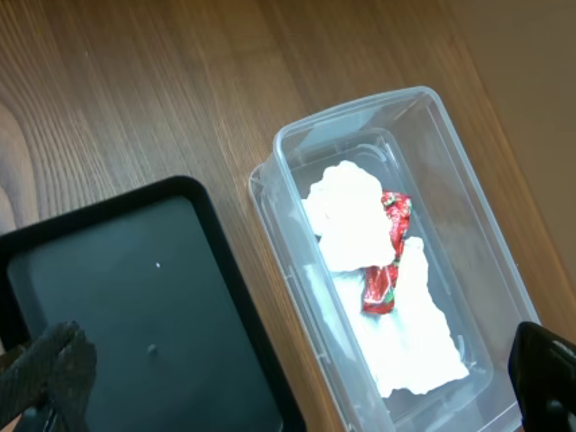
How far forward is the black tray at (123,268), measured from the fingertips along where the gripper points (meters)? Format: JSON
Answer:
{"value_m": 0.252}
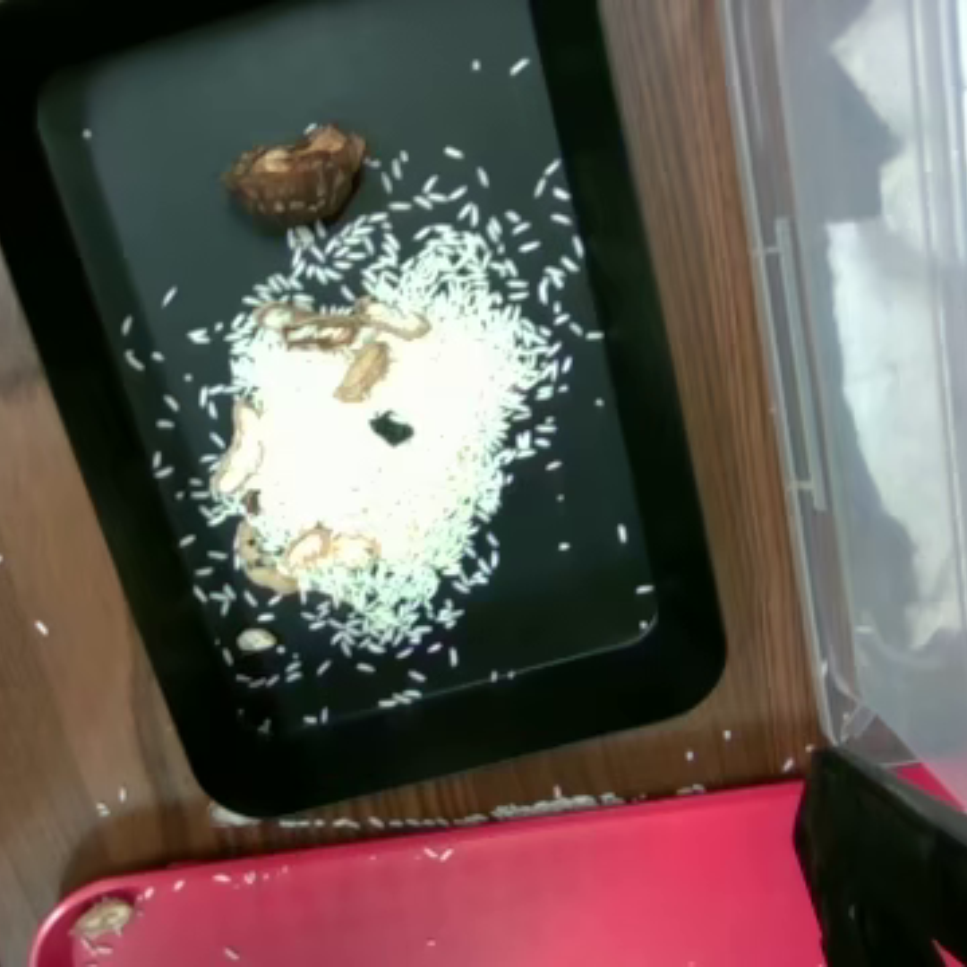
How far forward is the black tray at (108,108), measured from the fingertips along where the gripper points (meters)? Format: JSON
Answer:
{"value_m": 0.239}
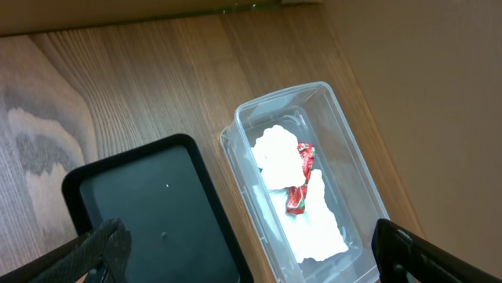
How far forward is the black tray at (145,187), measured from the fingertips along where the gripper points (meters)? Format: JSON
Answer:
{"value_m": 0.252}
